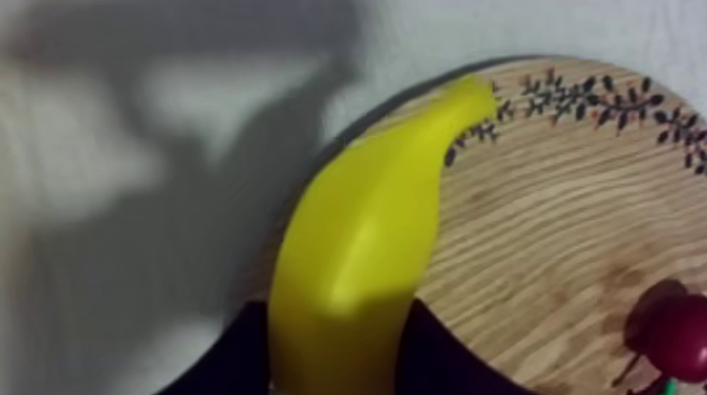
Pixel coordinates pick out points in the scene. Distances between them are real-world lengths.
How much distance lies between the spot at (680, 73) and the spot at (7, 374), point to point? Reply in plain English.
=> The spot at (680, 73) and the spot at (7, 374) sit about 40.1 centimetres from each other.
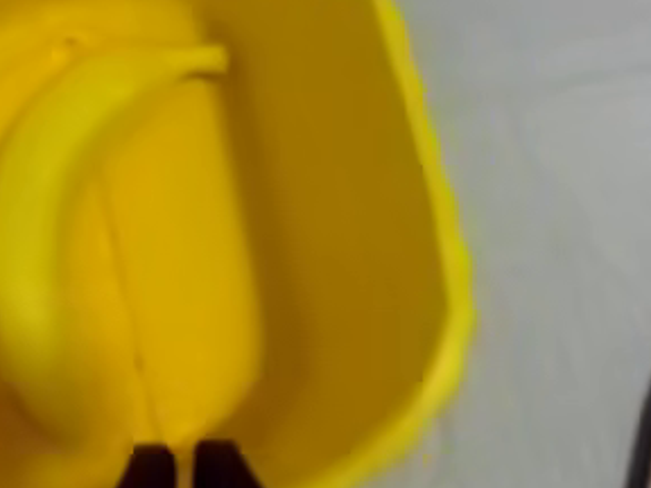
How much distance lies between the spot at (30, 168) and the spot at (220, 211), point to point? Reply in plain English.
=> The spot at (30, 168) and the spot at (220, 211) sit about 7.0 centimetres from each other.
